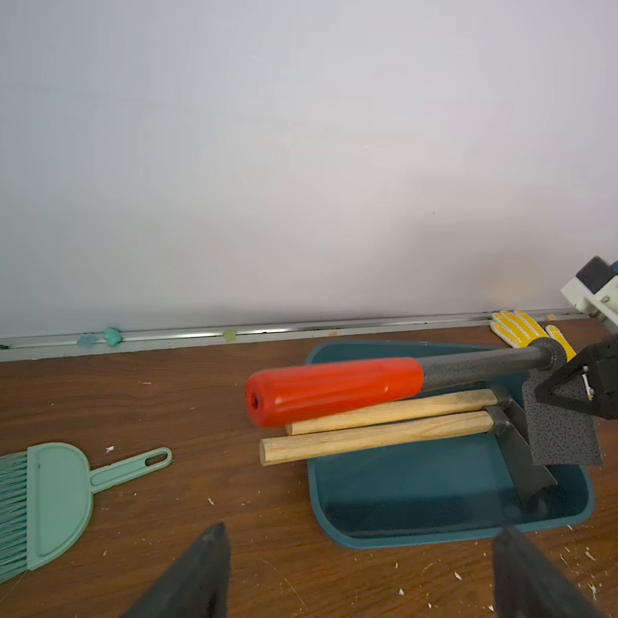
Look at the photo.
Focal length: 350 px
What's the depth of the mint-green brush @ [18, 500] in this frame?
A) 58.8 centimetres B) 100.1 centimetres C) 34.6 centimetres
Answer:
C) 34.6 centimetres
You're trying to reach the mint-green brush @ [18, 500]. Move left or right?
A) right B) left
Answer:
B) left
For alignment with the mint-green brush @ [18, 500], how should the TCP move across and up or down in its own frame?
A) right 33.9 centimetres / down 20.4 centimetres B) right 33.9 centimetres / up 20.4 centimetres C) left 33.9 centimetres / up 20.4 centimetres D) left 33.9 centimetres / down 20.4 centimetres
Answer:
D) left 33.9 centimetres / down 20.4 centimetres
